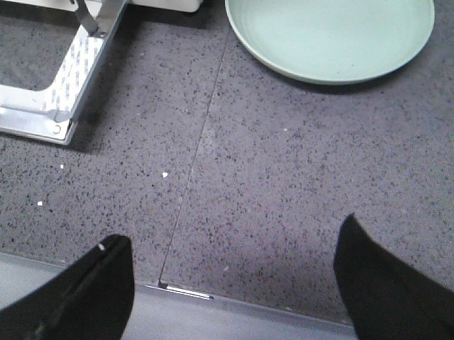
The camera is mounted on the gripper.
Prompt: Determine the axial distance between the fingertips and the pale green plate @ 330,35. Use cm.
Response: 27.4

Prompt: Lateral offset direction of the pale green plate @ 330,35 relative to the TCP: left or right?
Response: right

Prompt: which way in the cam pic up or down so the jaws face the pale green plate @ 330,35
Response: up

